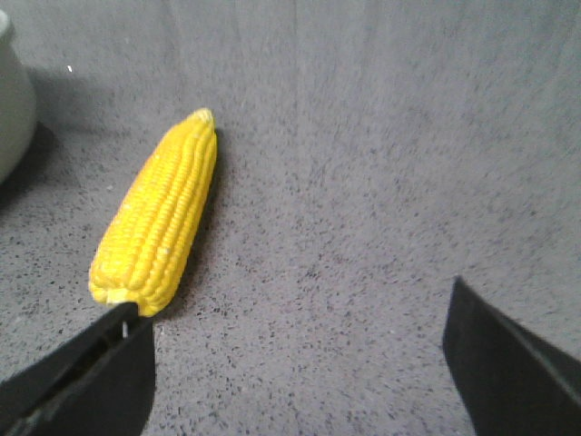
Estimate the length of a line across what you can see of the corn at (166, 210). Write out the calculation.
Actual size ≈ 4.7 cm
Edges: (126, 196), (198, 222)
Size in the image = √((198 - 126)² + (222 - 196)²) = 77 px
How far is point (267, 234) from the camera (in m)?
0.316
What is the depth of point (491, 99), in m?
0.425
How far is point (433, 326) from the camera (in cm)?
26.9
